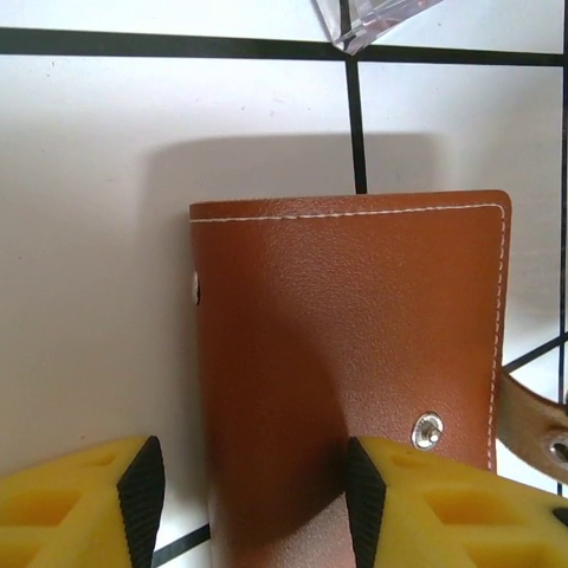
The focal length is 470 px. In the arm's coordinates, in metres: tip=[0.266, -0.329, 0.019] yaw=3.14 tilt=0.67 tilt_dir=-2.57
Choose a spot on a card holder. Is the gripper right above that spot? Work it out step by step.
Card holder: pixel (343, 308)
Going straight down, the gripper lands at: (253, 457)
Error right in the image ≈ 0.014 m
Error up in the image ≈ 0.030 m
Image right, in the arm's axes = (cos(yaw), sin(yaw)) = (cos(3.14), sin(3.14)) = (-1.000, 0.002)
Image up, in the arm's axes = (-sin(yaw), cos(yaw)) = (-0.002, -1.000)
Move = error right × image right + error up × image up = 0.014 × (-1.000, 0.002) + 0.030 × (-0.002, -1.000) = (-0.014, -0.030) m
Target = tip + move = (0.266, -0.329) + (-0.014, -0.030) = (0.252, -0.359) m
Length of the move = √((-0.014)² + (-0.030)²) = 0.033 m
Lined up (within 0.02 m)? 0.033 ≥ 0.02, so no
